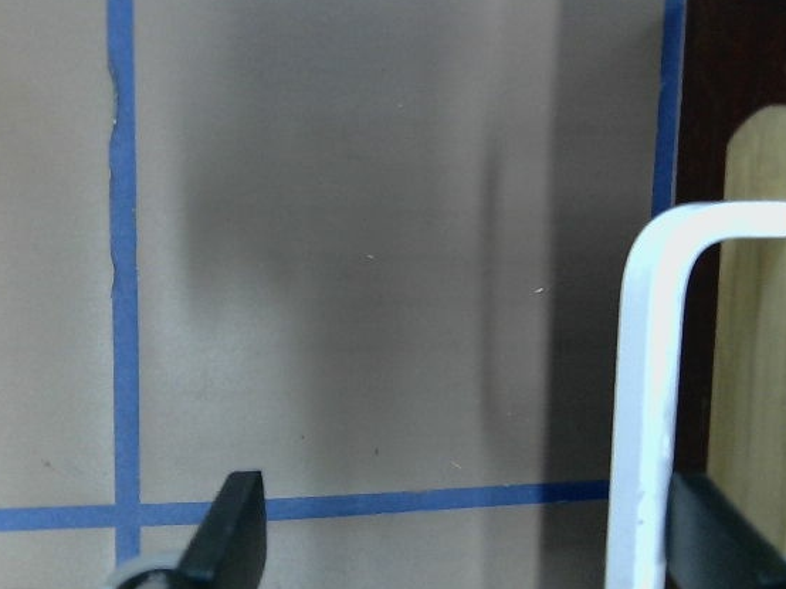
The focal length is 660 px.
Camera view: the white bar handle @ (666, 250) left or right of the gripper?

Right.

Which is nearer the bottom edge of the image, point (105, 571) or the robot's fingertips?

Point (105, 571).

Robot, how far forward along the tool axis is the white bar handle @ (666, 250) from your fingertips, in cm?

2.4cm.

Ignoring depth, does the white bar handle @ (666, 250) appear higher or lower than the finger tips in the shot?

Higher.

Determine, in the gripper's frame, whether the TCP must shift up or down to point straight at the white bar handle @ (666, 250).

Up.

